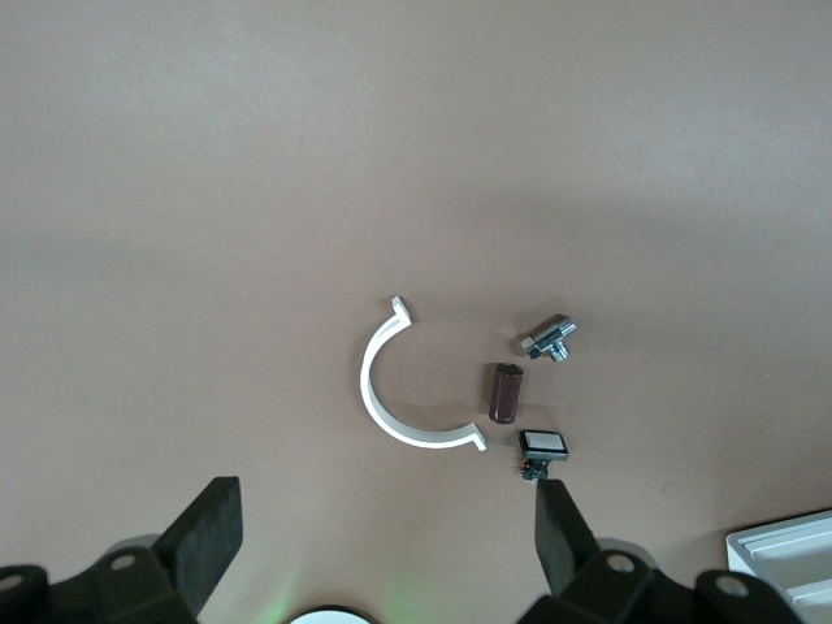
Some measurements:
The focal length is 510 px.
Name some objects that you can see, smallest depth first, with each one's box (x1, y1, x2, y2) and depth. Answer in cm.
- white curved plastic part: [360, 296, 486, 451], 51.6 cm
- metal pipe fitting: [521, 315, 576, 361], 52.9 cm
- dark brown cylinder: [489, 363, 524, 424], 54.0 cm
- white plastic tray: [727, 511, 832, 624], 61.7 cm

